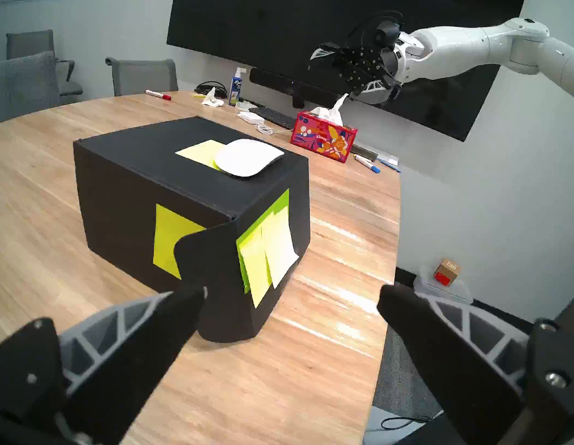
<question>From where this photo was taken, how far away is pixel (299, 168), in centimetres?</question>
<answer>37.3</answer>
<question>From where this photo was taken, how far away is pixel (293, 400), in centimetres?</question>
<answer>25.6</answer>
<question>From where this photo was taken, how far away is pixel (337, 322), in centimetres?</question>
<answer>35.6</answer>
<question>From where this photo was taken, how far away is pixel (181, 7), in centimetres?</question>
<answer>123.2</answer>
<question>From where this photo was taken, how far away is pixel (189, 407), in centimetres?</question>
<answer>22.5</answer>
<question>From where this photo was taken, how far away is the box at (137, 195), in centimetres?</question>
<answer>25.4</answer>
